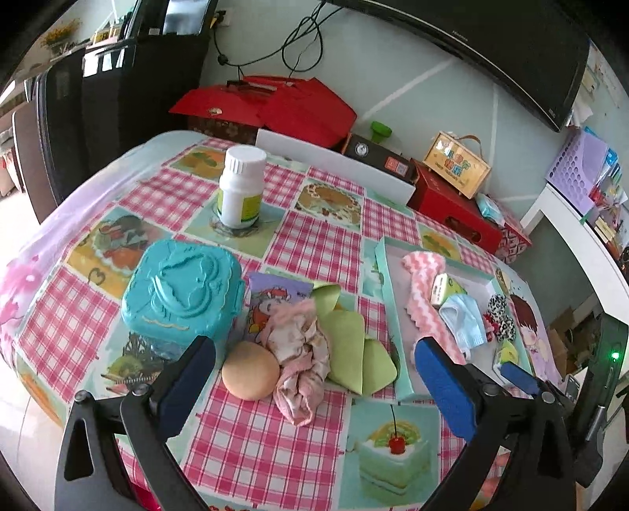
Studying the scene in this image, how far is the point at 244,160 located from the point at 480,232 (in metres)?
0.687

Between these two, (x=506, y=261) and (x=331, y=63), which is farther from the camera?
(x=506, y=261)

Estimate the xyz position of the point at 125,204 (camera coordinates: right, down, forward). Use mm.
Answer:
(-273, -95, 264)

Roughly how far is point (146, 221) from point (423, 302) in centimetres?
38.0

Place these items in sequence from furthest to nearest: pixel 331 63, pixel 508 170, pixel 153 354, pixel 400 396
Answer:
pixel 508 170
pixel 331 63
pixel 400 396
pixel 153 354

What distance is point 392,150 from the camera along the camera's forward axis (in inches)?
29.31

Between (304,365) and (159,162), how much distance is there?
1.410 ft

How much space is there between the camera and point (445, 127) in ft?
2.081

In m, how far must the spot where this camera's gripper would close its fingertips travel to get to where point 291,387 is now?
0.075

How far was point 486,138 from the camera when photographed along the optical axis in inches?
23.77

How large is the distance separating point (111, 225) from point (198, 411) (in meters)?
0.259

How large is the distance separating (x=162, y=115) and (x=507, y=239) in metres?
1.207

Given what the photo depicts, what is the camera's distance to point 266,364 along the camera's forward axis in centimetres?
18.1

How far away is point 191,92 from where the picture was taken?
51.2cm

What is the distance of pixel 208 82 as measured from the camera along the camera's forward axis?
631 mm

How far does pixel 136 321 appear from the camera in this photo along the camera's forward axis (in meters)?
0.119

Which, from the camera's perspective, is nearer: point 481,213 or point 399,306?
point 399,306

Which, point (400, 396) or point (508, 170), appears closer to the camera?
point (400, 396)

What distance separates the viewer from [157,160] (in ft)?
1.157

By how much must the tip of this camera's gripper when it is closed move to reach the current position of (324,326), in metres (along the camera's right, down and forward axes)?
(0.010, 0.018, 0.095)

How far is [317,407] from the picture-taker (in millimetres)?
181

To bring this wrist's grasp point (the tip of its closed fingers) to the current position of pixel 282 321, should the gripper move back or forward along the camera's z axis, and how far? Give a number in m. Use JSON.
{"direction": "forward", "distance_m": 0.060}

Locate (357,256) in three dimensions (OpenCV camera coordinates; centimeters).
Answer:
(6.4, -2.0, 34.7)

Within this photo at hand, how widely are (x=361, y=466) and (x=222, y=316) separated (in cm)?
18.1

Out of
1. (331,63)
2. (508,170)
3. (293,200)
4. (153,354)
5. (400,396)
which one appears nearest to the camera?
(153,354)

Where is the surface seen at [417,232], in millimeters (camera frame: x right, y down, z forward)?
(208, -75, 449)

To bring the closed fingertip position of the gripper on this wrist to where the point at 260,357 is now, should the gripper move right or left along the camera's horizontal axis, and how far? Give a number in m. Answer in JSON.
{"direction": "left", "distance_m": 0.043}
